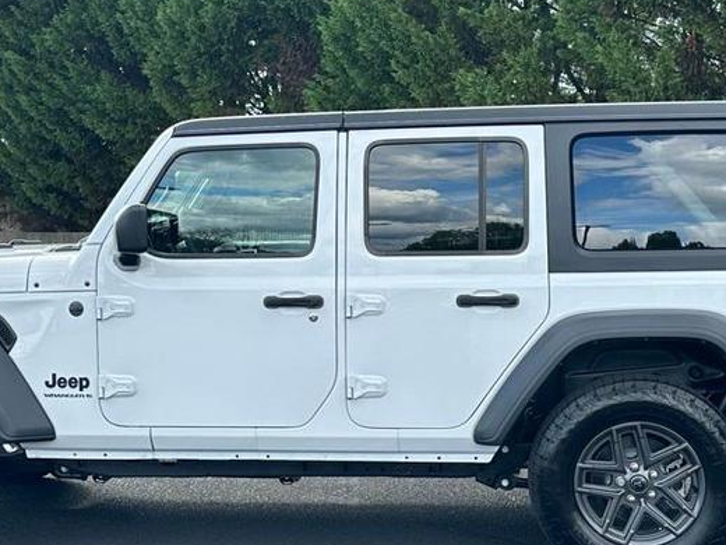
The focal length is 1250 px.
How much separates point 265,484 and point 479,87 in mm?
6272

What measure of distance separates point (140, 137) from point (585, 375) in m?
13.0

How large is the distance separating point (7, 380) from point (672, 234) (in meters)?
2.83

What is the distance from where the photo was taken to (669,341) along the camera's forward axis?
514 cm

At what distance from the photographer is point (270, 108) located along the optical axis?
52.5 ft

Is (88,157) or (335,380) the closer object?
(335,380)

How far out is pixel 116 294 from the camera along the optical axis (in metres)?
5.25

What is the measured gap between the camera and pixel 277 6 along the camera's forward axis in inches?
607

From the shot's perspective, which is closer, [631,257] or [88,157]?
[631,257]

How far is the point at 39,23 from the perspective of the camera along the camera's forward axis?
18.4 metres

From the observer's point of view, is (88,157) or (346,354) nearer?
(346,354)

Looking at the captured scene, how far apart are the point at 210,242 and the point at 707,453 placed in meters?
2.21

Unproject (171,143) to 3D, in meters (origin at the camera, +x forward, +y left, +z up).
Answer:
(5.38, 0.83, 0.56)

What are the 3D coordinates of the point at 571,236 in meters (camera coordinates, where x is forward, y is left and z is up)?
(5.14, -0.85, 0.14)

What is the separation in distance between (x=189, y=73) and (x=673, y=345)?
12.1 meters

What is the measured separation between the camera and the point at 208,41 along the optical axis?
16.1 meters

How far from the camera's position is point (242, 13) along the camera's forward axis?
1594 centimetres

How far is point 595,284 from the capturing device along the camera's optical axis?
5088 mm

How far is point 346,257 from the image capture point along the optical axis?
520 cm

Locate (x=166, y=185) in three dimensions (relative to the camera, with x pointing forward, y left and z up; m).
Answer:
(5.36, 0.84, 0.37)

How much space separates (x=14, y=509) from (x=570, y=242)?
3.17 metres
